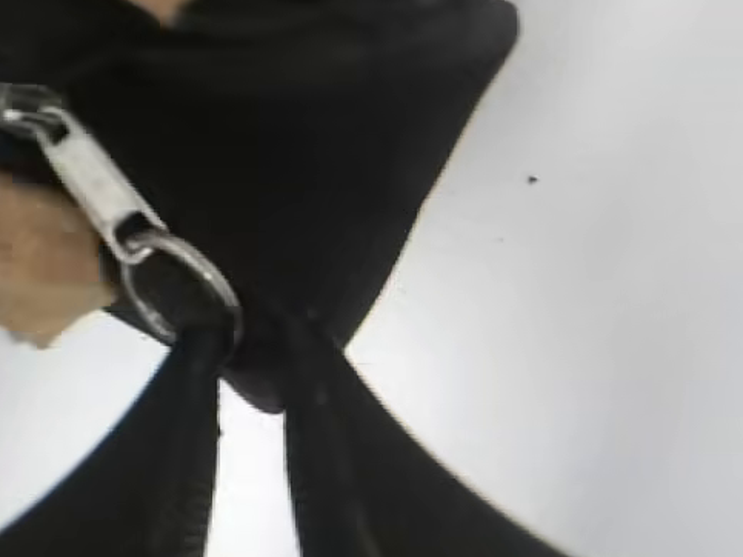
The bag located at (283, 119) closer than 30 centimeters to the fingertips? Yes or no?

yes

